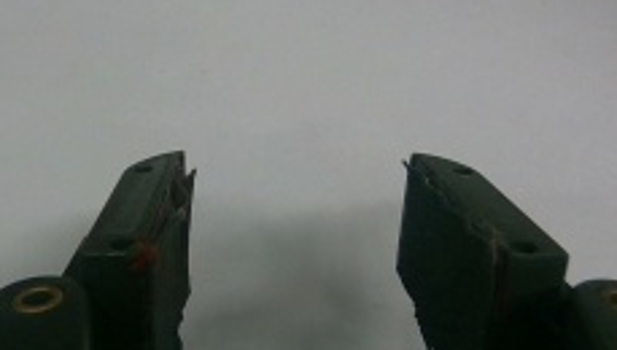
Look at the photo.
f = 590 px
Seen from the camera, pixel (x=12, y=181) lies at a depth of 12.9 cm.
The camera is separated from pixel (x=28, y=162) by 13.2 cm.
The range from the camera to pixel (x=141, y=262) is 6.9 cm.
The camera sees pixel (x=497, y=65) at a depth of 17.2 cm.
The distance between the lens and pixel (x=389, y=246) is 13.4 cm.
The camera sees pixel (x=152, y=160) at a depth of 9.8 cm.
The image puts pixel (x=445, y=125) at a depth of 15.6 cm.
